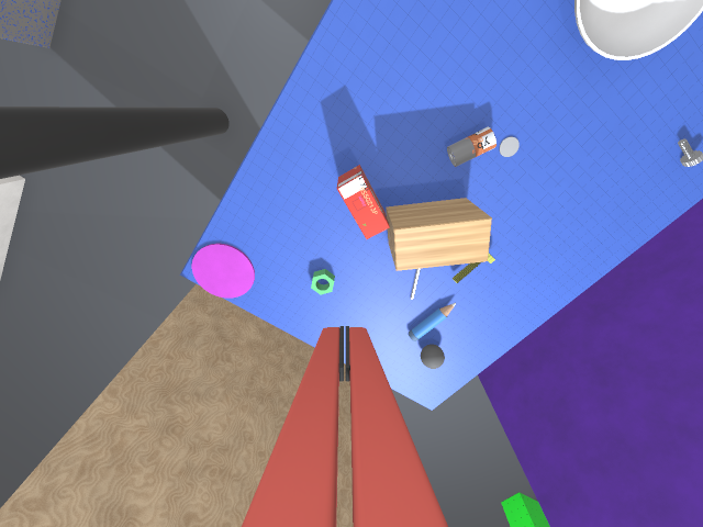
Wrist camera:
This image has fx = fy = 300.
### Tell me the distance from the viewpoint to the block seen at (x=437, y=234). [mm]
about 341 mm

### Tell me the distance from the viewpoint to the hex key seen at (x=415, y=283). [mm]
about 465 mm

### Tell me the distance from the viewpoint to the bolt seen at (x=468, y=269). [mm]
about 439 mm

### Tell me the distance from the viewpoint to the nut seen at (x=323, y=288). [mm]
about 461 mm

### Tell me the distance from the viewpoint to point (x=546, y=489). [mm]
about 618 mm

### Tell me the distance from the viewpoint to the coin seen at (x=509, y=146). [mm]
about 378 mm

### How far off is the coaster seen at (x=223, y=270) from whoever took this picture, in mm?
about 453 mm

### If you stretched a string from the bolt seen at (x=468, y=269) straight to the box seen at (x=363, y=202), how long would it be, in mm?
about 199 mm

